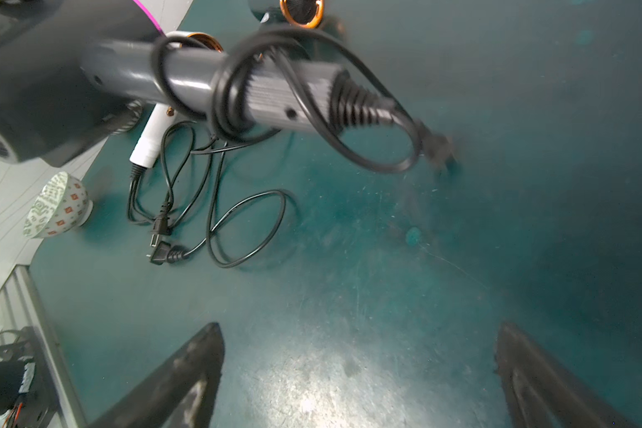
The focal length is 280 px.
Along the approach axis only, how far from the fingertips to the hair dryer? 10.3 cm.
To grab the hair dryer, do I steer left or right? Left.
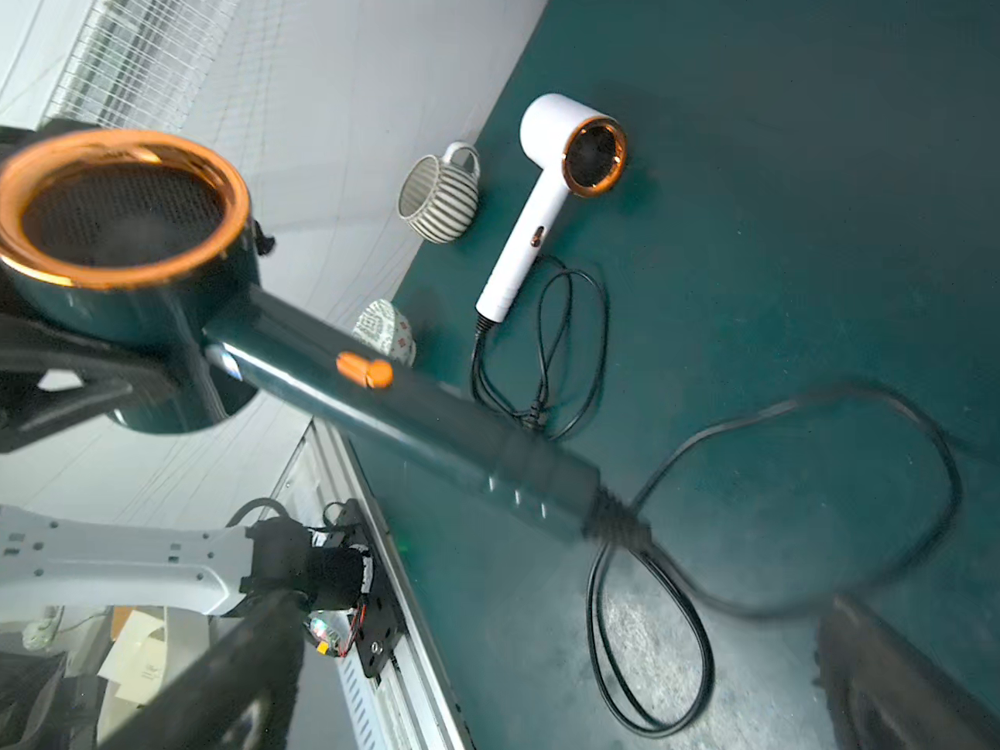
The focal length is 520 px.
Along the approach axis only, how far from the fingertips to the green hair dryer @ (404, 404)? 9.7 cm.
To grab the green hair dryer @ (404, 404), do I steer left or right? Left.
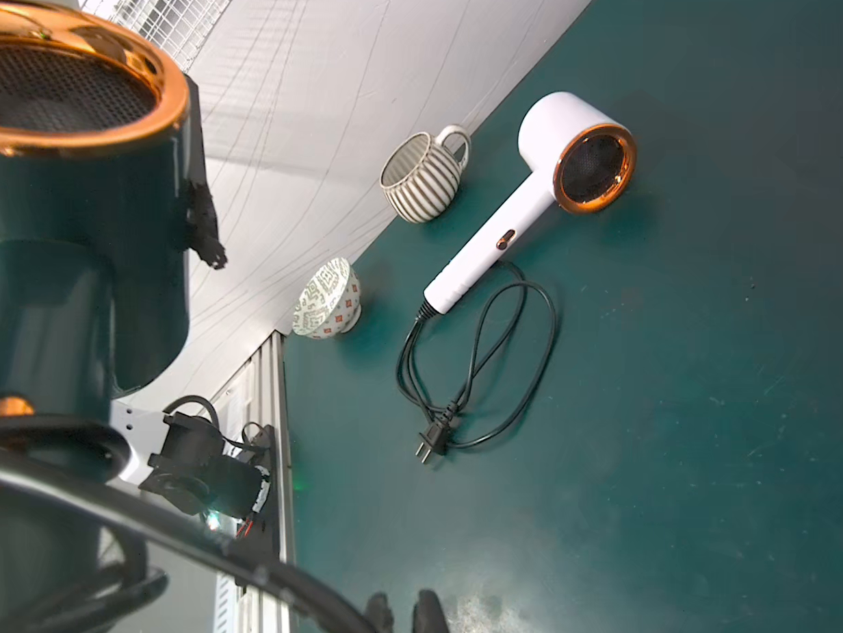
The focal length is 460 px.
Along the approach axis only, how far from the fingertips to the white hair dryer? 42.6 cm.
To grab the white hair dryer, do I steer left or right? Right.
